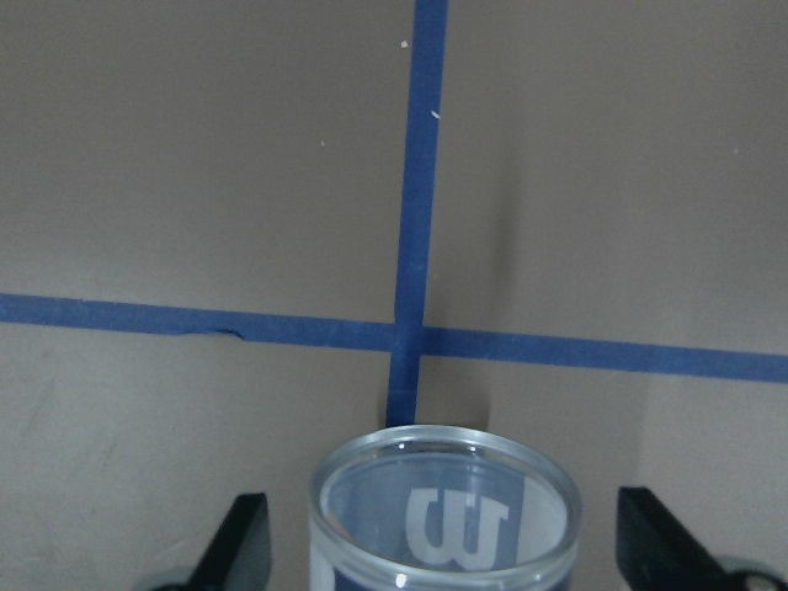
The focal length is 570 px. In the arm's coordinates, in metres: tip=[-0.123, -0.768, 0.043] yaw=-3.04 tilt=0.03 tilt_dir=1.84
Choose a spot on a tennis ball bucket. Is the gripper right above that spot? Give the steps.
Tennis ball bucket: pixel (422, 507)
Where the gripper would land: (431, 451)
Offset right in the image ≈ -0.003 m
Offset up in the image ≈ -0.022 m
Image right, in the arm's axes = (cos(yaw), sin(yaw)) = (cos(-3.04), sin(-3.04)) = (-0.995, -0.101)
Image up, in the arm's axes = (-sin(yaw), cos(yaw)) = (0.101, -0.995)
Move = offset right · image right + offset up · image up = -0.003 · (-0.995, -0.101) + (-0.022) · (0.101, -0.995) = (0.001, 0.022) m
New position = tip + move = (-0.123, -0.768) + (0.001, 0.022) = (-0.122, -0.746) m
Length of the move = √(0.001² + 0.022²) = 0.022 m
Lined up (within 0.02 m)? 0.022 ≥ 0.02, so no
